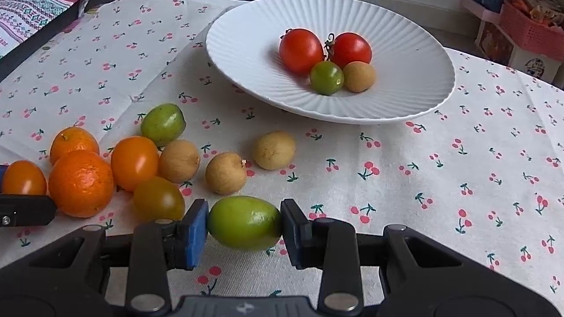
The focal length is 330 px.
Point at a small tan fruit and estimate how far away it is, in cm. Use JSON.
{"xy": [225, 172], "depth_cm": 18.9}
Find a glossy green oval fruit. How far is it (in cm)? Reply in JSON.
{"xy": [242, 221], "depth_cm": 13.4}
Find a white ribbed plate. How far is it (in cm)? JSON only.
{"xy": [414, 68], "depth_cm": 25.5}
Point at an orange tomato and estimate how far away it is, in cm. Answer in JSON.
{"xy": [135, 156], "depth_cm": 19.4}
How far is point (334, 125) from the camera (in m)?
0.243
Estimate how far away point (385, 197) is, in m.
0.195
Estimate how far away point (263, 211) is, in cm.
13.8
